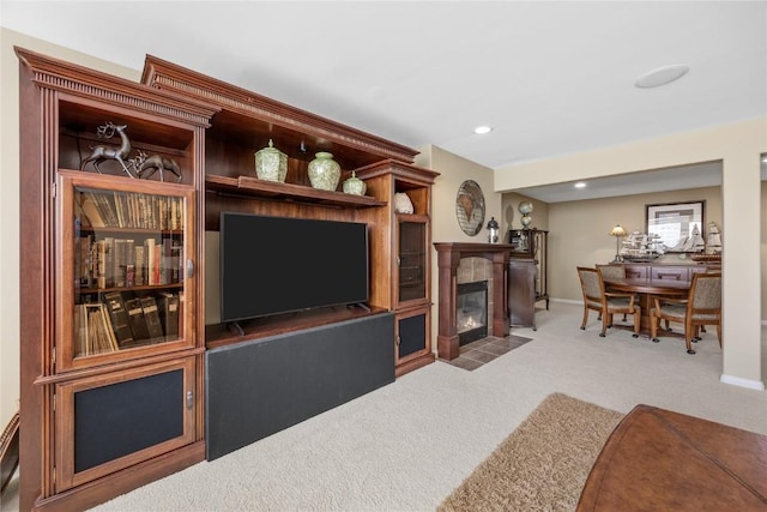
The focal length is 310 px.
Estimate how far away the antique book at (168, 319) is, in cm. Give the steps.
Opposite edges: (168, 292), (168, 339)
Physical size: about 26.5 cm
Apparent size = 339 - 292 = 47 px
Depth = focal length * physical size / apparent size = 310 * 26.5 / 47 = 174.8 cm
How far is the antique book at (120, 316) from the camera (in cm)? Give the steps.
Opposite edges: (111, 292), (126, 344)
Physical size: about 28.5 cm
Apparent size = sqrt((126 - 111)^2 + (344 - 292)^2) = 54 px
Depth = focal length * physical size / apparent size = 310 * 28.5 / 54 = 163.6 cm
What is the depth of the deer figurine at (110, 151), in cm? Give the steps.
Opposite edges: (79, 167), (129, 167)
Physical size: about 26.9 cm
Apparent size = 129 - 79 = 50 px
Depth = focal length * physical size / apparent size = 310 * 26.9 / 50 = 166.8 cm
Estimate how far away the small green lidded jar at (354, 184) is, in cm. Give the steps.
Opposite edges: (354, 170), (354, 195)
Physical size: about 22.3 cm
Apparent size = 195 - 170 = 25 px
Depth = focal length * physical size / apparent size = 310 * 22.3 / 25 = 276.5 cm
